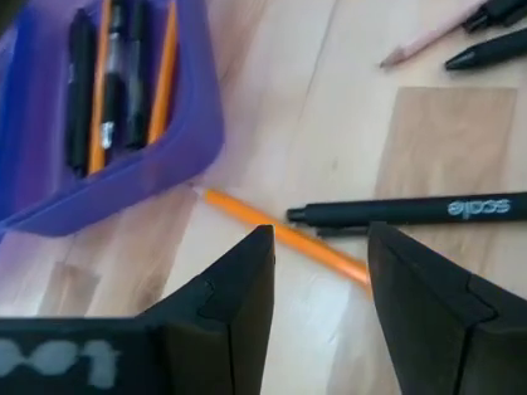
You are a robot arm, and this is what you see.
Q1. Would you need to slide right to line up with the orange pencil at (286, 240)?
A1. no

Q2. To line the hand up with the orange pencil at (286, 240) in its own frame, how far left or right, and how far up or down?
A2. 1.1 centimeters to the left, 2.9 centimeters down

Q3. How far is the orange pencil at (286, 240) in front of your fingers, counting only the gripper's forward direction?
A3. approximately 5.3 centimeters

